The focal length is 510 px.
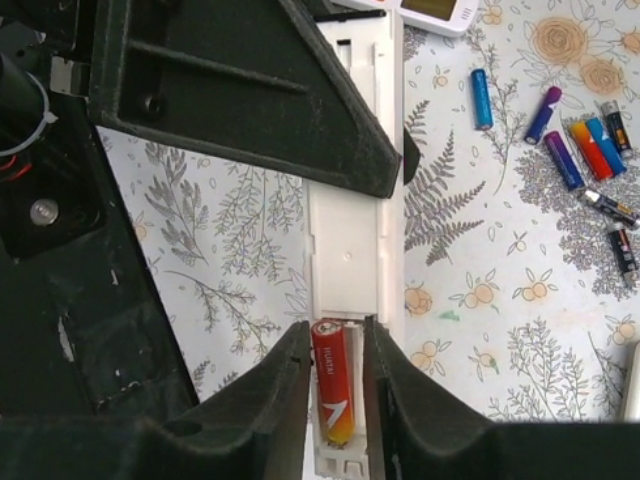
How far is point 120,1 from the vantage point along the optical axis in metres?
0.14

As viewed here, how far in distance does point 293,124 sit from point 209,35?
34 mm

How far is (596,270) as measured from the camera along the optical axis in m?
0.33

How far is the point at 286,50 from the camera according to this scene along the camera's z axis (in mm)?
143

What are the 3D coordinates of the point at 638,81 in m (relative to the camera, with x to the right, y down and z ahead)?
(0.228, -0.114, 0.362)

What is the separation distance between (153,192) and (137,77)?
23.1cm

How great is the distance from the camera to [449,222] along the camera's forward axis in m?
0.34

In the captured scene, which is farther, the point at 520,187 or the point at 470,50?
the point at 470,50

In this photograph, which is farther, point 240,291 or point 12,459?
point 240,291

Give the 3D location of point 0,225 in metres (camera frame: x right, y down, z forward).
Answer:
(-0.222, -0.010, 0.363)

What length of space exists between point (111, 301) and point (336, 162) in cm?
25.9

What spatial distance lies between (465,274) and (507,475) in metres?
0.31

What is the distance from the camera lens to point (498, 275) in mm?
334

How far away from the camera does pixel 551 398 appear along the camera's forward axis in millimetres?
311

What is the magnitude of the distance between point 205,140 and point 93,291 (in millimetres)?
244

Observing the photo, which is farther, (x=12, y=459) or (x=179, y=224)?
(x=179, y=224)

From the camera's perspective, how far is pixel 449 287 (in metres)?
0.33

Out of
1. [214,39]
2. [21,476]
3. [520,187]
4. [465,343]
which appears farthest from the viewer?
[520,187]

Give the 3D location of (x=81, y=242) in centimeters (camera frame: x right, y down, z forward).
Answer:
(-16.5, 0.2, 36.2)

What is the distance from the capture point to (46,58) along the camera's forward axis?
386 millimetres

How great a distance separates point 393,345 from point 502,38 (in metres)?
0.33

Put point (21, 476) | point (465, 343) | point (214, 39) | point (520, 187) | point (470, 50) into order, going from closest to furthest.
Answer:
point (21, 476), point (214, 39), point (465, 343), point (520, 187), point (470, 50)

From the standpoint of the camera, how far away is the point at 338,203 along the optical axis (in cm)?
15.5
